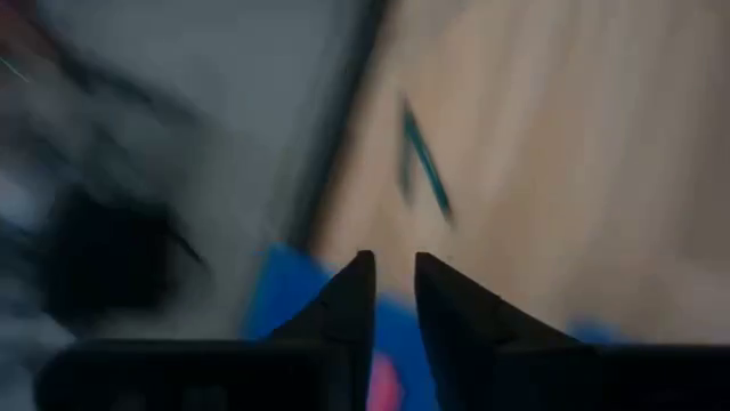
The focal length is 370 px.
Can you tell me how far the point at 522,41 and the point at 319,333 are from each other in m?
0.283

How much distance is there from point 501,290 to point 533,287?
20 millimetres

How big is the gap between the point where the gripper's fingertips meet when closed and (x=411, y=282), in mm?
173

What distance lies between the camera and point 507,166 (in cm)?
25.7

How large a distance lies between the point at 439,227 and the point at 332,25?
0.311 meters

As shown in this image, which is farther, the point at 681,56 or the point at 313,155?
the point at 313,155

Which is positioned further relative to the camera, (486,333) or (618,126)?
(618,126)

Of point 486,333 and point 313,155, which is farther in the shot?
point 313,155

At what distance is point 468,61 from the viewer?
11.56 inches

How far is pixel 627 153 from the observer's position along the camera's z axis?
21.7 cm

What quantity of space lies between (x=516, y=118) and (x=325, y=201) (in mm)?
177

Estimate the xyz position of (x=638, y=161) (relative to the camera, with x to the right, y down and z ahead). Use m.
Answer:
(0.158, -0.027, 0.213)

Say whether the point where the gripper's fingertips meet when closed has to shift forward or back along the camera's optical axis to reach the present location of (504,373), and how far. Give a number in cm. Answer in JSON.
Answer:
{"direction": "back", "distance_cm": 5.6}

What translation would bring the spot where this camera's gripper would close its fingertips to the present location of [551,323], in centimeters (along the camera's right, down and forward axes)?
(10.0, 5.0, 11.0)

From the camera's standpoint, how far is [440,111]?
0.298 m

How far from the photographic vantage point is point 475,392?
64mm

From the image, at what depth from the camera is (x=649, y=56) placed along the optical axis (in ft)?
0.728

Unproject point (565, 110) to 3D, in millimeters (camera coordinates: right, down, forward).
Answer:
(131, -65, 243)

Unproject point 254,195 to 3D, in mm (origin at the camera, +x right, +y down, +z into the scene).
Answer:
(-126, -15, 415)

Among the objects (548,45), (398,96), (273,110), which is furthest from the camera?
(273,110)

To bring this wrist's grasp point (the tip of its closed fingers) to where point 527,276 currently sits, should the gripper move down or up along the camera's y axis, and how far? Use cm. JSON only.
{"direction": "down", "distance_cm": 2.4}

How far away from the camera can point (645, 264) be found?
7.88 inches

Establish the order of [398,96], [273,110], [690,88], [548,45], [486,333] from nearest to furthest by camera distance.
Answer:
[486,333], [690,88], [548,45], [398,96], [273,110]

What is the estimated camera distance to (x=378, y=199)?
0.313m

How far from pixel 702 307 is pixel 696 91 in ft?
0.388

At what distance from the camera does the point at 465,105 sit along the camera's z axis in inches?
11.25

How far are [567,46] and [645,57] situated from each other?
0.047m
